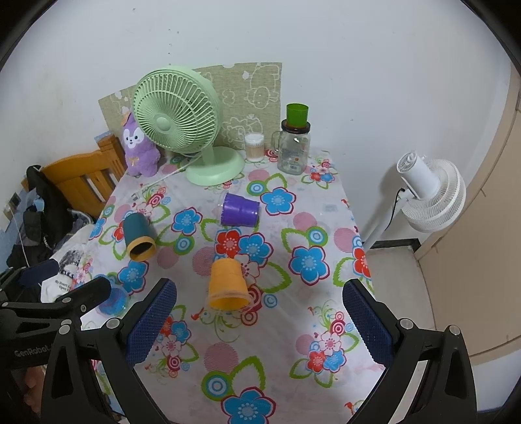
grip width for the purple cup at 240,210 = 7.5 cm
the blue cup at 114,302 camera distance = 32.3 cm
